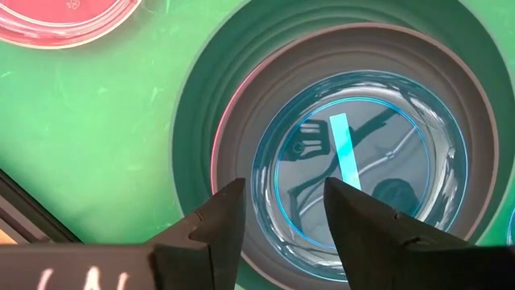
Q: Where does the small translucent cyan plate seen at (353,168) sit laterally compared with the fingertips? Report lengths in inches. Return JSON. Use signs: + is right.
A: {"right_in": 2.2}
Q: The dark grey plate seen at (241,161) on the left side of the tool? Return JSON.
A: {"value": true}
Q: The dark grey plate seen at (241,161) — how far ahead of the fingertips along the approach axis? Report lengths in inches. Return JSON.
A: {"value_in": 2.5}
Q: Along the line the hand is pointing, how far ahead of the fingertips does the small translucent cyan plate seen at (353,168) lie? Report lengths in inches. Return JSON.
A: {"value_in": 2.8}
